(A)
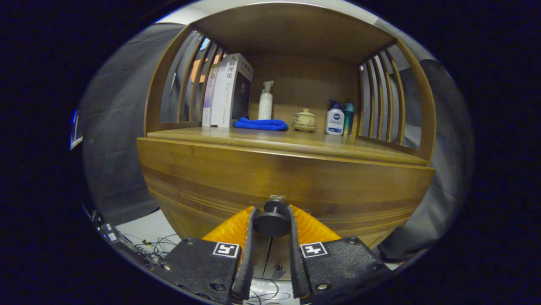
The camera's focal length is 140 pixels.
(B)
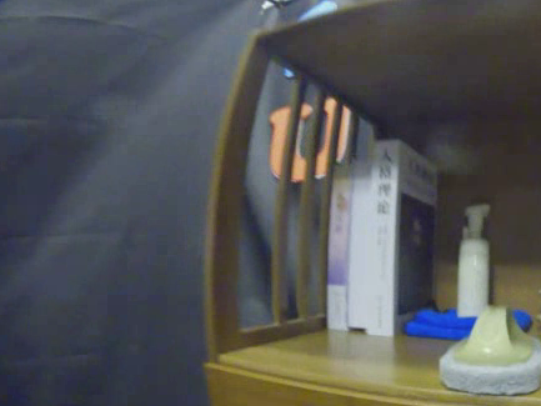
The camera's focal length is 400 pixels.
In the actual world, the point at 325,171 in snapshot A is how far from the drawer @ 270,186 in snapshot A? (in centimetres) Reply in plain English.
The straight-line distance between the point at 325,171 in snapshot A and the drawer @ 270,186 in snapshot A is 6.5 centimetres.

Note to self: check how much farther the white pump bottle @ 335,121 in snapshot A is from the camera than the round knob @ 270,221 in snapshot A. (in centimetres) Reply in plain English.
Relative to the round knob @ 270,221 in snapshot A, the white pump bottle @ 335,121 in snapshot A is further back by 30.2 centimetres.

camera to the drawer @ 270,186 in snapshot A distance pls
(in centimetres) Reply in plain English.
The drawer @ 270,186 in snapshot A has a depth from the camera of 15.4 centimetres.

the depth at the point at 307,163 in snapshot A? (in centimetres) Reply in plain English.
The distance from the camera to the point at 307,163 in snapshot A is 14.4 centimetres.

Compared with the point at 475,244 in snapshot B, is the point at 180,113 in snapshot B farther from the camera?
yes

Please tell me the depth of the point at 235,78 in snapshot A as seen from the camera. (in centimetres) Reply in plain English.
The point at 235,78 in snapshot A has a depth from the camera of 31.2 centimetres.

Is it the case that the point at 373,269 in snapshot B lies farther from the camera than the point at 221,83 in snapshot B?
no

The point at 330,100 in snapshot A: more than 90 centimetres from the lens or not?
no

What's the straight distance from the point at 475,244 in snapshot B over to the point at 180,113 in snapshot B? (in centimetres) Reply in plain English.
A straight line from the point at 475,244 in snapshot B to the point at 180,113 in snapshot B would be 109.8 centimetres long.

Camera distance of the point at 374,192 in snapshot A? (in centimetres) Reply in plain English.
The point at 374,192 in snapshot A is at a depth of 14.0 centimetres.

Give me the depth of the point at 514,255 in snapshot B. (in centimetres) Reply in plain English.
The z-distance from the camera to the point at 514,255 in snapshot B is 48.8 centimetres.

